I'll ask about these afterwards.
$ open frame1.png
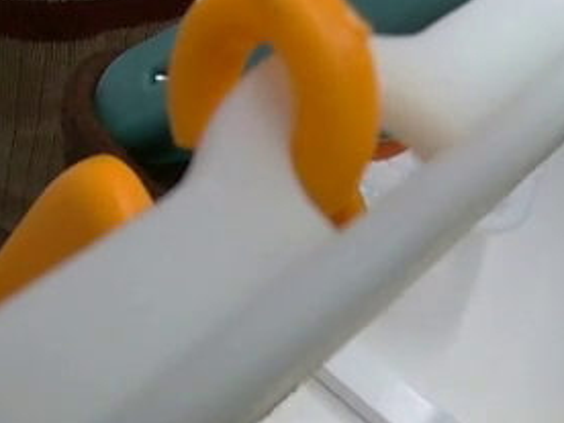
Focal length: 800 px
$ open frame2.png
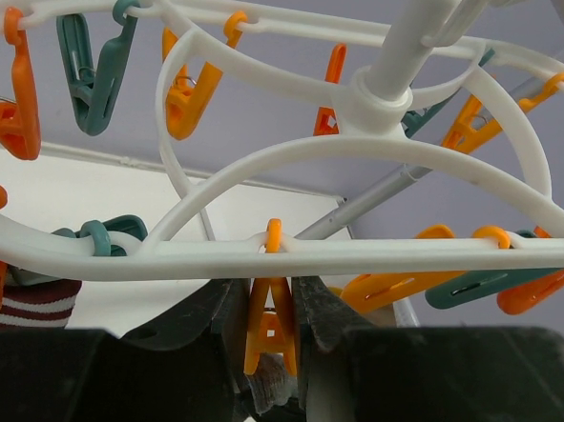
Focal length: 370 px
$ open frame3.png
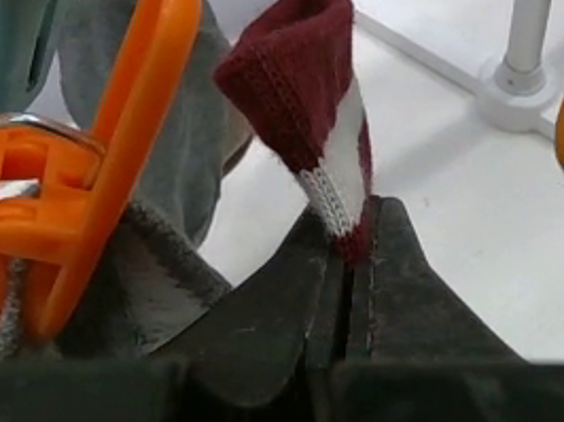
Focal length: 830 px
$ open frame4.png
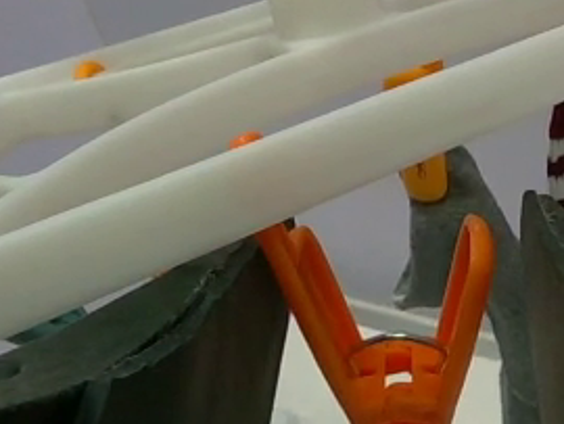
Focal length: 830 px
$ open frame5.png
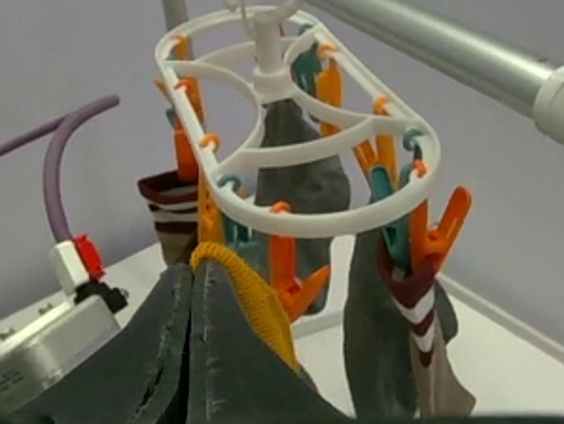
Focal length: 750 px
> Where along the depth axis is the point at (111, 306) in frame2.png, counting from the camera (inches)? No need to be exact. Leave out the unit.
18
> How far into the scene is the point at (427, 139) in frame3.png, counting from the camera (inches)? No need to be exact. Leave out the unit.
23
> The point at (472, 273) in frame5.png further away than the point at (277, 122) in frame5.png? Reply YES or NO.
YES
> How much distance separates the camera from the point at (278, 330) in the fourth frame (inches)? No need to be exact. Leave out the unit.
5
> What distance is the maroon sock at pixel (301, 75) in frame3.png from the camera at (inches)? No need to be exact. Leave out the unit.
4
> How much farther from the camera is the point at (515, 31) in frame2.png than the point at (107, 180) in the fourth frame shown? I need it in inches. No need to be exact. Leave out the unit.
18
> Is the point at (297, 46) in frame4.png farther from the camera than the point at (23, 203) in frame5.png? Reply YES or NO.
NO
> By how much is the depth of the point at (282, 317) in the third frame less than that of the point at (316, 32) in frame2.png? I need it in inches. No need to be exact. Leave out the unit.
4
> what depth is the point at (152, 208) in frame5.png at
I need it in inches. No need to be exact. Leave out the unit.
21
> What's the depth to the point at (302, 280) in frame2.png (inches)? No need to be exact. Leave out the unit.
4
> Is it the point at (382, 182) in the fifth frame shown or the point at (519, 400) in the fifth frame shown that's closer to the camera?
point at (382, 182) in the fifth frame shown
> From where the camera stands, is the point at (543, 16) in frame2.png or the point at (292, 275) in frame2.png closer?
point at (292, 275) in frame2.png
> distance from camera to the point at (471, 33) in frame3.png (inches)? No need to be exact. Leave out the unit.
25
